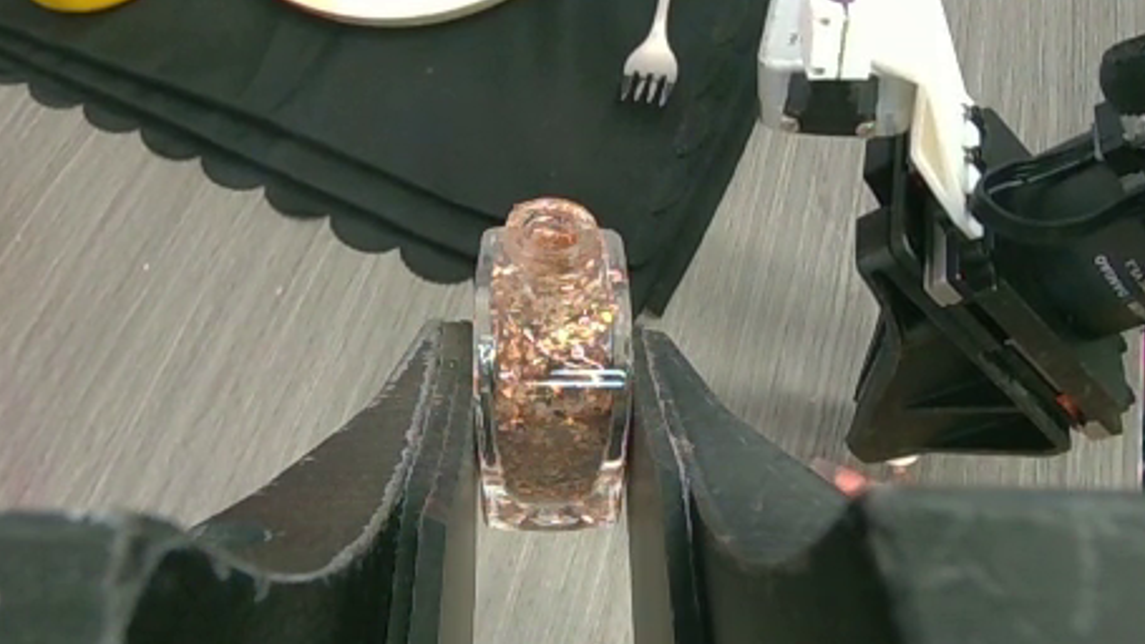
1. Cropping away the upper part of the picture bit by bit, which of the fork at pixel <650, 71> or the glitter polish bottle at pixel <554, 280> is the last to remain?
The glitter polish bottle
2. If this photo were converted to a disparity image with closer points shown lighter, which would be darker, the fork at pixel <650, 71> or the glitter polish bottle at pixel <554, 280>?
The fork
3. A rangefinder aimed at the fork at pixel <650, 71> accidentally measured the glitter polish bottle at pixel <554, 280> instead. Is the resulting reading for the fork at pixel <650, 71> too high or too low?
Too low
